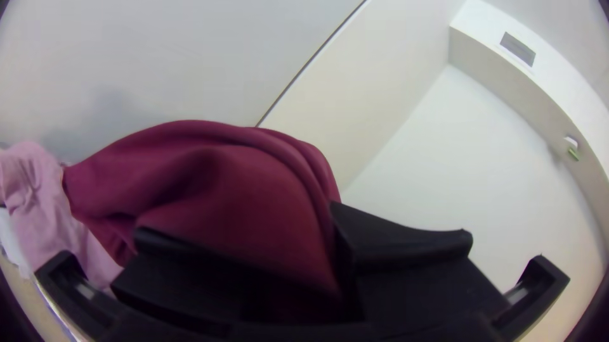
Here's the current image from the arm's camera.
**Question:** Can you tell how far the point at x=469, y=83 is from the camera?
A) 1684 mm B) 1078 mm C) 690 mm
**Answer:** B

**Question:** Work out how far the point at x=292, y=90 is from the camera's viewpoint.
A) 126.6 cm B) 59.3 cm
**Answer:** B

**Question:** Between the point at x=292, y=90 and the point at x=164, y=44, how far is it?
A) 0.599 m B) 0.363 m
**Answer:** B

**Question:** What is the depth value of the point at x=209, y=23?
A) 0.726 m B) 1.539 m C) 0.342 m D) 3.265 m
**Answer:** C

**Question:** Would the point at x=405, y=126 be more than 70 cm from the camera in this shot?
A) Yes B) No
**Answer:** A

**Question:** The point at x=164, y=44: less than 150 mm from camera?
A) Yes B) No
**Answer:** B

